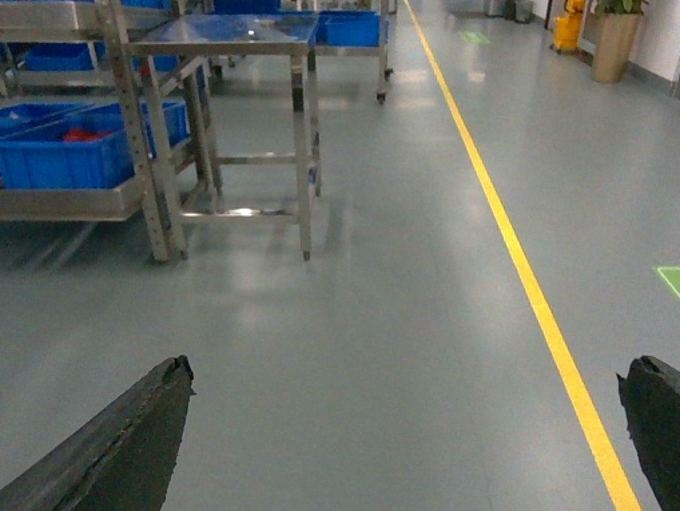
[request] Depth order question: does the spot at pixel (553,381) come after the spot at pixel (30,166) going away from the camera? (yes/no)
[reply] no
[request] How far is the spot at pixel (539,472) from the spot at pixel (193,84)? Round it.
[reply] 6 ft
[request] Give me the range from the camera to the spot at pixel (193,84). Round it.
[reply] 7 ft
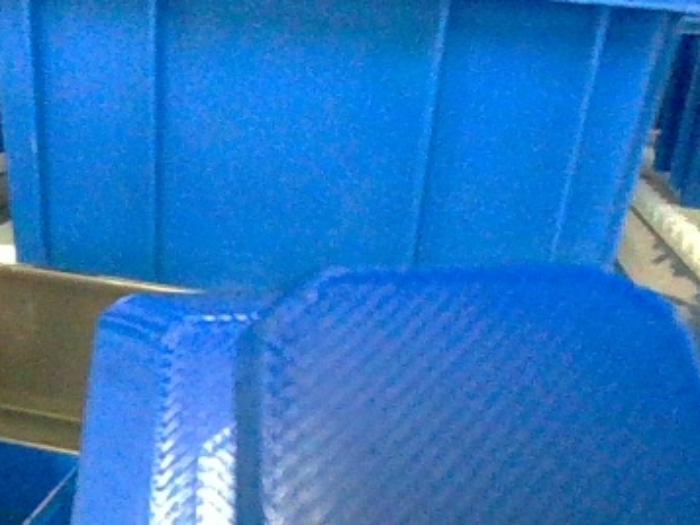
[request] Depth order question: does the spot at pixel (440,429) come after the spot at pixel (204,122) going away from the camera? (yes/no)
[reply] no
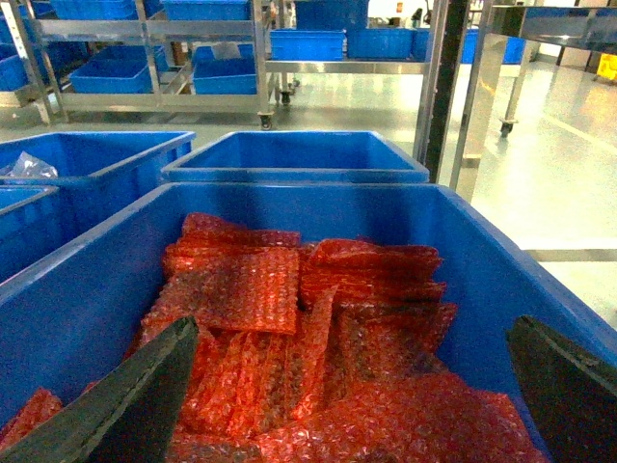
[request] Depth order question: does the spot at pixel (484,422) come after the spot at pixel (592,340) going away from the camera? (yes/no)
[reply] yes
